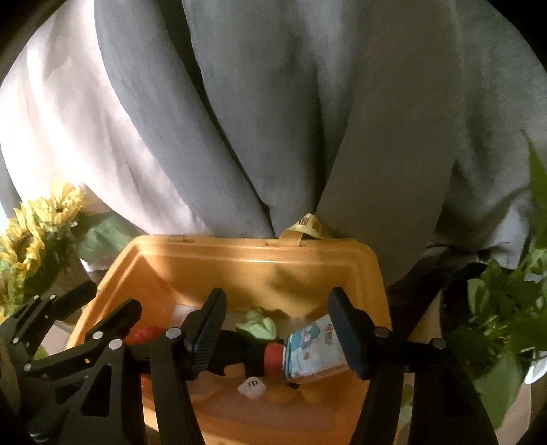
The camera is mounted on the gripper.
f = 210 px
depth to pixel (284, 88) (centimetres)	12
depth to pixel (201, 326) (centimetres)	8
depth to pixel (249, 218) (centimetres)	21
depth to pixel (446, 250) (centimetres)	23
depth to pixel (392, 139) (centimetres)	9
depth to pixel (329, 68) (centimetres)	12
